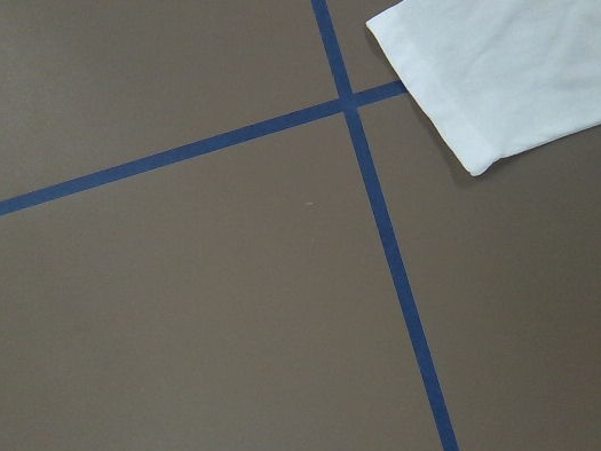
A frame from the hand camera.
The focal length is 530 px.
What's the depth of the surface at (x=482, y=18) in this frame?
It's roughly 0.373 m from the lens.
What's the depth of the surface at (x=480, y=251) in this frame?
It's roughly 0.363 m from the lens.
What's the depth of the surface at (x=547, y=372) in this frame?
It's roughly 0.355 m from the lens.
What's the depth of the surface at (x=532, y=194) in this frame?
It's roughly 0.364 m from the lens.
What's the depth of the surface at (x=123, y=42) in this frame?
It's roughly 0.389 m from the lens.
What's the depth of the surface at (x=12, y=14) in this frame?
It's roughly 0.395 m from the lens.
